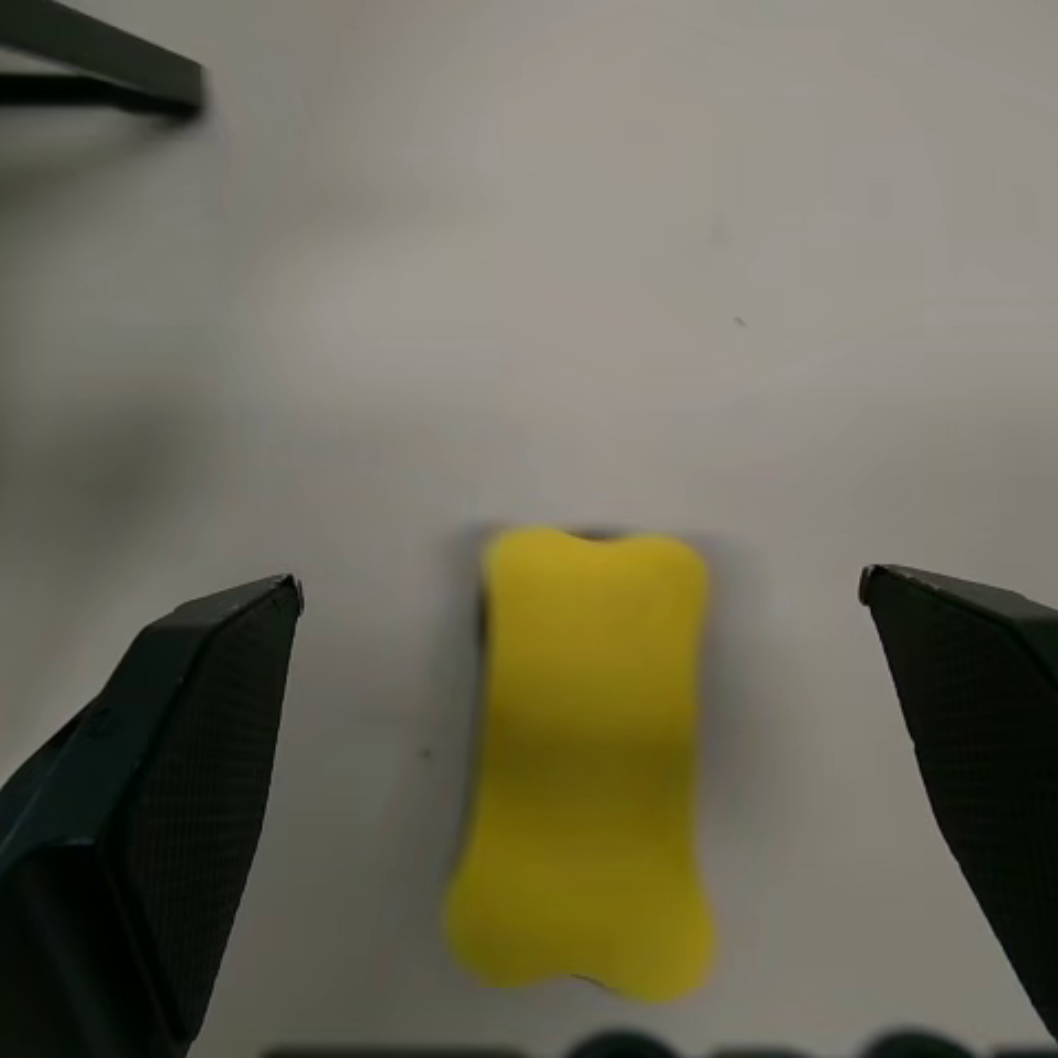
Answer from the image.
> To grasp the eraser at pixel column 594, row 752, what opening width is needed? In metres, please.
Approximately 0.035 metres.
